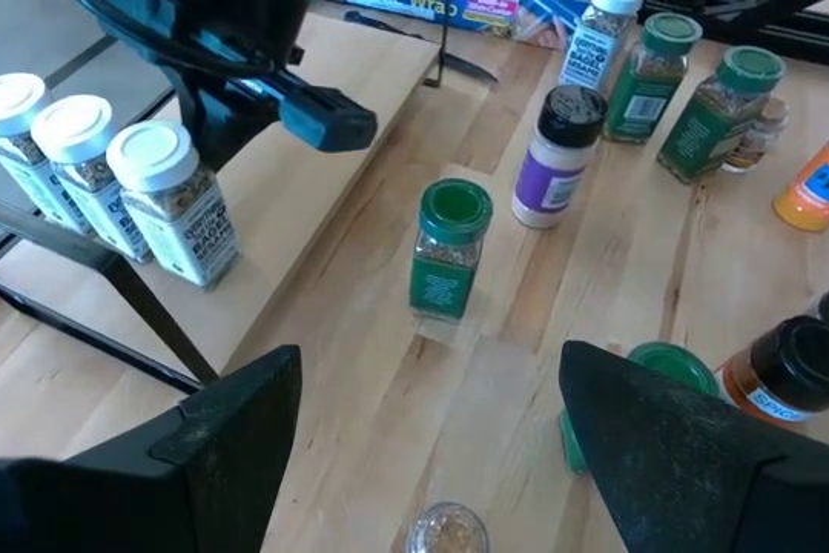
Input: Using the usual image convention with the origin at the top-left corner, which has a smaller row index: the white-lidded jar near 172,194 or the white round lid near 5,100?
Output: The white round lid
Input: Were the white-lidded jar near 172,194 dragged directly away from the gripper, would it drift right or left in this view?
Output: Left
Input: When laying out callouts, which side of the white round lid, left or right, is farther from the gripper?
Output: Left
Input: Which way would a fan aimed from the white round lid at the green-lidded jar near 456,201 push the air, right or left as seen by the camera?
Output: Right
Input: Suppose the green-lidded jar near 456,201 is to be moved into the white-lidded jar near 172,194's column of the photo. Is the needed shift toward the right?
Output: No
Input: If a horizontal line sweeps up the photo from its bottom edge, which would it touch first, the white round lid or the green-lidded jar near 456,201?
Output: The green-lidded jar
